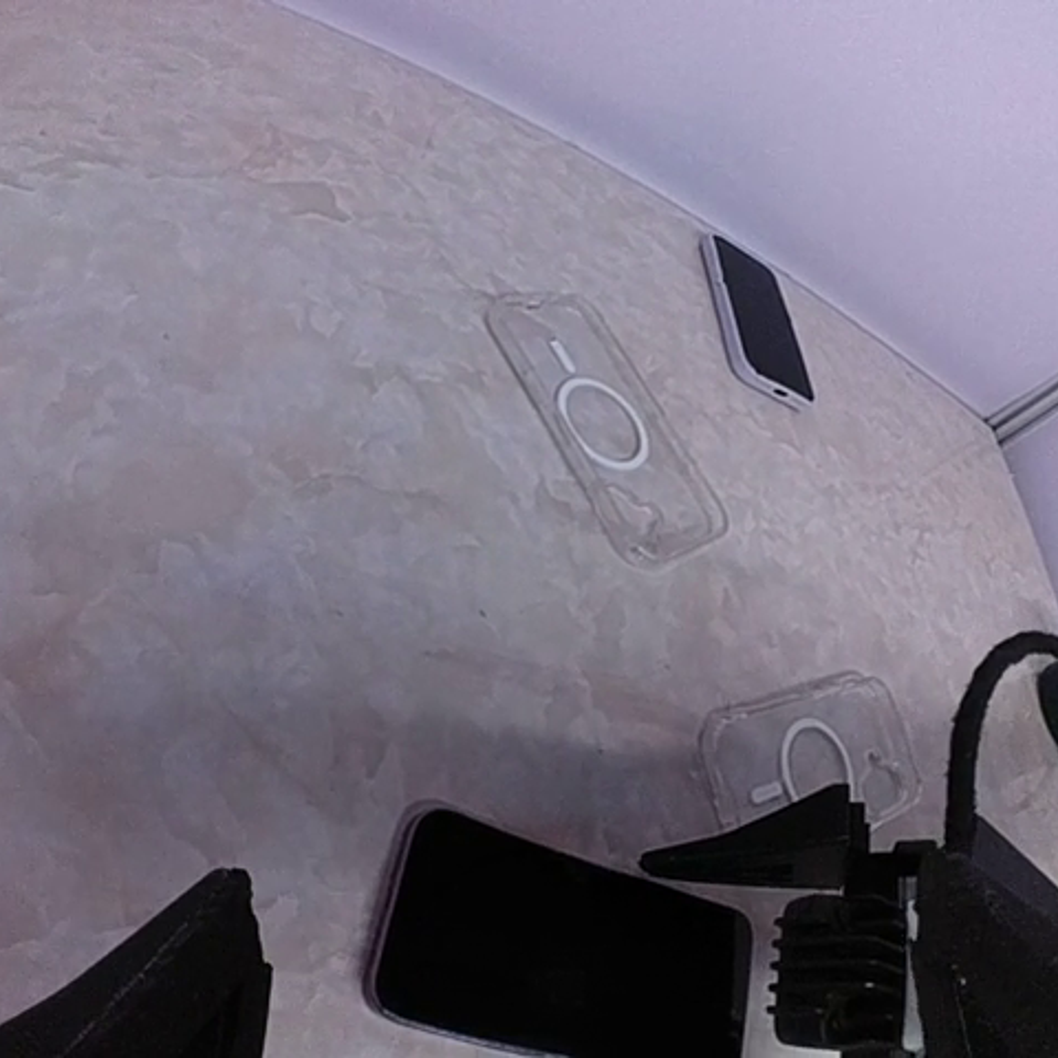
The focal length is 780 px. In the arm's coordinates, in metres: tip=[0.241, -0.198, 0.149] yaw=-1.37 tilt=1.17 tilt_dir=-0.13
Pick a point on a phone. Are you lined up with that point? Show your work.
Phone: at (519, 946)
Going straight down, the gripper lands at: (287, 945)
Gap right in the picture ≈ 0.073 m
Gap up in the picture ≈ 0.007 m
Picture right, in the arm's axes = (cos(yaw), sin(yaw)) = (cos(-1.37), sin(-1.37)) = (0.199, -0.980)
Picture up, in the arm's axes = (-sin(yaw), cos(yaw)) = (0.980, 0.199)
Move = gap right × picture right + gap up × picture up = 0.073 × (0.199, -0.980) + 0.007 × (0.980, 0.199) = (0.021, -0.070) m
New position = tip + move = (0.241, -0.198) + (0.021, -0.070) = (0.262, -0.268) m
Length of the move = √(0.021² + (-0.070)²) = 0.073 m
Lined up (within 0.02 m)? 0.073 ≥ 0.02, so no
